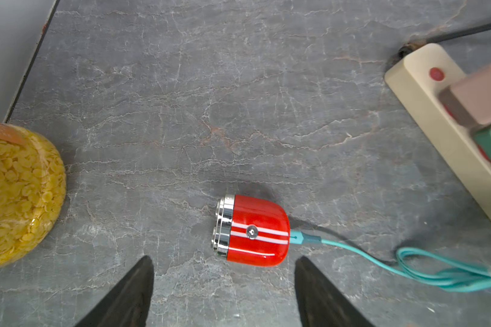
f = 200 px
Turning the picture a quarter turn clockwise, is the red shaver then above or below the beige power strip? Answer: above
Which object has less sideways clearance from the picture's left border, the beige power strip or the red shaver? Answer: the red shaver
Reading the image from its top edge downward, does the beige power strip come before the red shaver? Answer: yes
